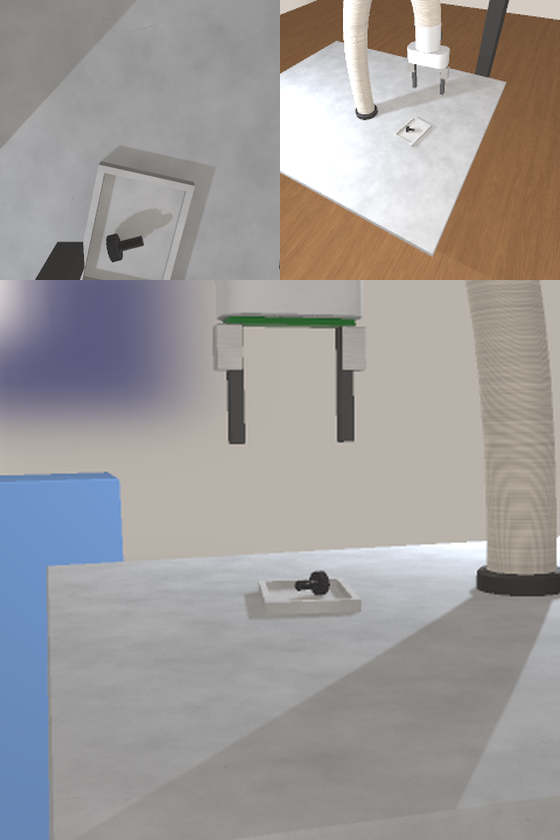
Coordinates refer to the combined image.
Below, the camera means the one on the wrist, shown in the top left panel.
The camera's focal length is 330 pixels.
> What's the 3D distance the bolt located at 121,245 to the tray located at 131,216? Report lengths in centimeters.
2.8 cm
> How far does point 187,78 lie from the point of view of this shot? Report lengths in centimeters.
28.1 cm
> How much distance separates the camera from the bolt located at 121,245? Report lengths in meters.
0.294 m
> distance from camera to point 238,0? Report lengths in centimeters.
26.6 cm
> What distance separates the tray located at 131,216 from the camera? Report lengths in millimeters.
305 mm
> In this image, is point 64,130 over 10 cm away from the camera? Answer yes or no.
yes
